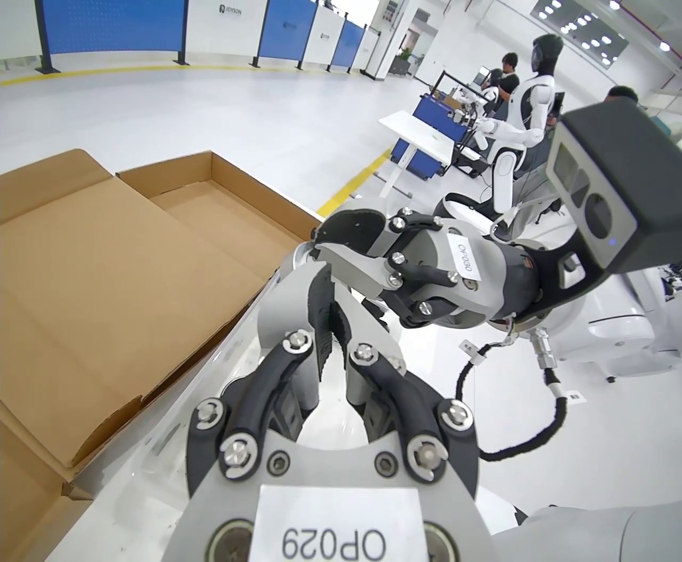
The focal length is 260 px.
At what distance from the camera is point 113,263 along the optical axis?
0.309 m

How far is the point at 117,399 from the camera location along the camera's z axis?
0.233 meters

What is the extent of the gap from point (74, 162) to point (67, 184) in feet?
0.112

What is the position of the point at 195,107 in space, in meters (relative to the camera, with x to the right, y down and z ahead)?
(-1.244, -1.620, 2.217)

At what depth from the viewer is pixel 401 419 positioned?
0.070 m

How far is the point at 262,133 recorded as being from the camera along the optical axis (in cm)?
238.8

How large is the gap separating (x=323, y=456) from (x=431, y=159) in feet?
12.062

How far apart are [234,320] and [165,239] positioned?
157 mm

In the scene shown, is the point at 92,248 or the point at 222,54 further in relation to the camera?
the point at 222,54

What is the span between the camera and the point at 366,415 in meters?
0.090

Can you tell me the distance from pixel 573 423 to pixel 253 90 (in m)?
4.462

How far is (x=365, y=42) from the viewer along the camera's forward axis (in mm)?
5605

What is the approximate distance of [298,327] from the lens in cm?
10.3

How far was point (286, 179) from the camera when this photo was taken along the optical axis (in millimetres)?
2051

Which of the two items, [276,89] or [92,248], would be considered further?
[276,89]

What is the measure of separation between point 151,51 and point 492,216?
151.37 inches

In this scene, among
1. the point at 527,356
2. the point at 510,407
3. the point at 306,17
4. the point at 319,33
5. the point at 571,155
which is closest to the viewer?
the point at 571,155

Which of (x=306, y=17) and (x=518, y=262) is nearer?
(x=518, y=262)

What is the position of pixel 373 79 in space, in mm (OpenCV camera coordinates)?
(1091, -5467, 6486)

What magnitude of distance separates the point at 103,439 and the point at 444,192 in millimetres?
3772

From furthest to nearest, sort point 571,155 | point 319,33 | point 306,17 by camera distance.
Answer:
point 319,33 > point 306,17 > point 571,155

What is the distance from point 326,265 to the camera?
11.8cm

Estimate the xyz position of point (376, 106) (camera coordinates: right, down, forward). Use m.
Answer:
(0.877, -3.582, 4.942)
